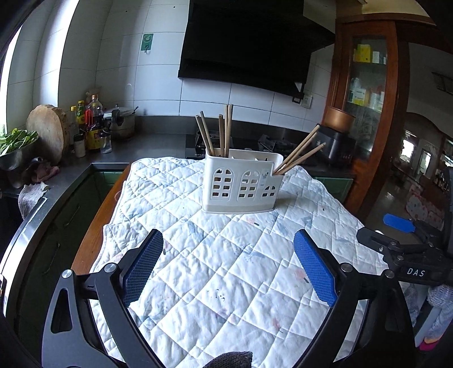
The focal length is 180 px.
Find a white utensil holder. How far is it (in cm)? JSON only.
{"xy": [239, 183], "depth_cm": 38.7}
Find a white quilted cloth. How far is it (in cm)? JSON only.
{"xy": [228, 285], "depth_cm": 25.1}
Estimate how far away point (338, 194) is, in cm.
101.2
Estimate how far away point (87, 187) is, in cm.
55.1
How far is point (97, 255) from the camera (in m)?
0.245
